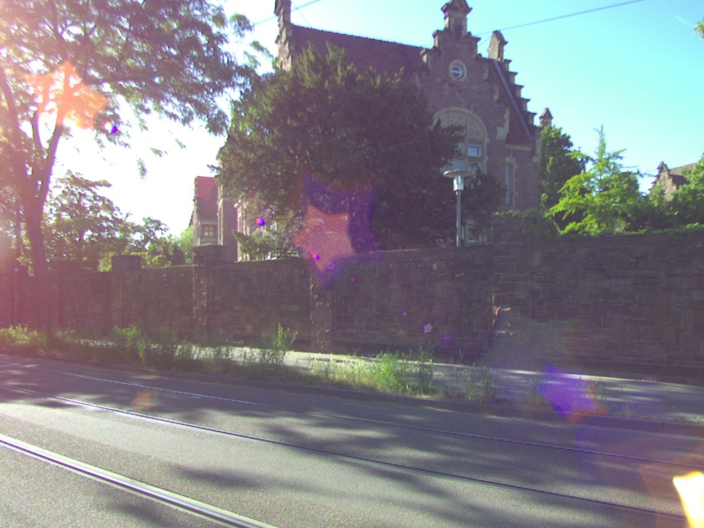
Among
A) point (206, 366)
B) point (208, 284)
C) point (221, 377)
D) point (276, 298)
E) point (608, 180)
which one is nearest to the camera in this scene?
point (221, 377)

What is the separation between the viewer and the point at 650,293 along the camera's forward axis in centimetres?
889

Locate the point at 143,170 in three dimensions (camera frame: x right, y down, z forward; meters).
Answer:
(-7.22, -3.14, 20.16)

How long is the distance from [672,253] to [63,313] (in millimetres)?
21176

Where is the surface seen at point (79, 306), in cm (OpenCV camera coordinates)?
(-1010, 157, 2149)

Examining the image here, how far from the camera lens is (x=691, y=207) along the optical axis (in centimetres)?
6894

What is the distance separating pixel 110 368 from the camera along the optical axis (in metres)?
12.5

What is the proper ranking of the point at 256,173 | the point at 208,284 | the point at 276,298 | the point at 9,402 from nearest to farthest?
1. the point at 9,402
2. the point at 276,298
3. the point at 208,284
4. the point at 256,173

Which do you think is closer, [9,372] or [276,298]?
[9,372]

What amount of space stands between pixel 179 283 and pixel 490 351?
10.3 m

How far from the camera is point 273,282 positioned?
1463 centimetres

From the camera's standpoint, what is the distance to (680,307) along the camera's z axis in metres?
8.58

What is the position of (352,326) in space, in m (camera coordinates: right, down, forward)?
(0.01, 1.38, 12.87)

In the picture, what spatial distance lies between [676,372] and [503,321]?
9.63ft

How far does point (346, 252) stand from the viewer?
1366cm

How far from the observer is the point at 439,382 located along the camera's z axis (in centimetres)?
901

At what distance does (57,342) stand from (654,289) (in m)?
14.6

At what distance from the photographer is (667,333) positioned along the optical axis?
8.67 metres

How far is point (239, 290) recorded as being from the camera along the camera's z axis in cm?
1546

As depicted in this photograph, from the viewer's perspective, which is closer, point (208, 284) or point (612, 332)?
point (612, 332)

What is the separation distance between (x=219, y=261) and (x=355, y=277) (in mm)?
5476

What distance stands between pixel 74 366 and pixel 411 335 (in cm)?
786

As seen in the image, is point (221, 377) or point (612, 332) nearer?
point (612, 332)
